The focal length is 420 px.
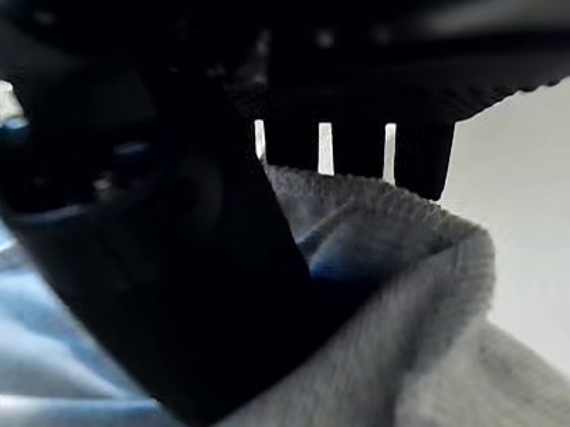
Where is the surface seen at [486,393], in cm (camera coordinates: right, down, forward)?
(4.0, 3.6, 7.7)

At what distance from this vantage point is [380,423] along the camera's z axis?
7.3 cm

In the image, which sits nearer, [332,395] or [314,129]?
[332,395]

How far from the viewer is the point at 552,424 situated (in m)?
0.07

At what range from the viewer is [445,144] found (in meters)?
0.11

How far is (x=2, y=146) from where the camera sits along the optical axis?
69mm

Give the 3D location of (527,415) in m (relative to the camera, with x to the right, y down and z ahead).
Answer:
(0.049, 0.040, 0.076)

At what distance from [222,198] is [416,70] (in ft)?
0.12

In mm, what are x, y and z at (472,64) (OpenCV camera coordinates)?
(28, -22, 63)

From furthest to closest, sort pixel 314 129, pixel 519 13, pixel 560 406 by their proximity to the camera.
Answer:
pixel 314 129 > pixel 560 406 > pixel 519 13

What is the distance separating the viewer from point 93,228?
6.4 centimetres

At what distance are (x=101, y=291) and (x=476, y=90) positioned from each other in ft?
0.23

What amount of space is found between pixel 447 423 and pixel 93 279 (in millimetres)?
63

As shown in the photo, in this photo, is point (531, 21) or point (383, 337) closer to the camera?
point (531, 21)

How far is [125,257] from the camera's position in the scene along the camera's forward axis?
0.07m

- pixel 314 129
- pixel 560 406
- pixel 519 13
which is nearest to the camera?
pixel 519 13

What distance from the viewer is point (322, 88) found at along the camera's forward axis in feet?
0.21

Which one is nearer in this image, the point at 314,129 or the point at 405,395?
the point at 405,395

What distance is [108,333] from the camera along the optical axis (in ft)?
0.24

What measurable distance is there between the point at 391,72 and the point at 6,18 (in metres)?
0.05

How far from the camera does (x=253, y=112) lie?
0.259 feet
